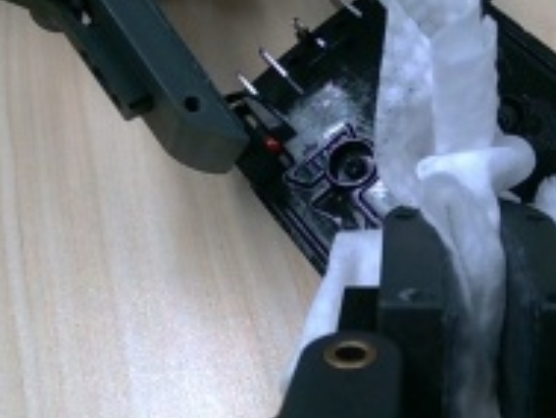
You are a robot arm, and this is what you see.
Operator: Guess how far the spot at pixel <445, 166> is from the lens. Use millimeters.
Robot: 86 millimeters
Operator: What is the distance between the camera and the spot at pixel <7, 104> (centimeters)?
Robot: 22.1 centimeters
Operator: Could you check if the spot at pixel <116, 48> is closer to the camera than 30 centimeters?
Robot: yes
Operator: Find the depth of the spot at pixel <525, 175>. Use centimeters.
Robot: 9.0 centimeters
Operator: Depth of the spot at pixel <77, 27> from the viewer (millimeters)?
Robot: 139 millimeters
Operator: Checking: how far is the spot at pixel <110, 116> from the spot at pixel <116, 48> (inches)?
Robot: 2.8 inches
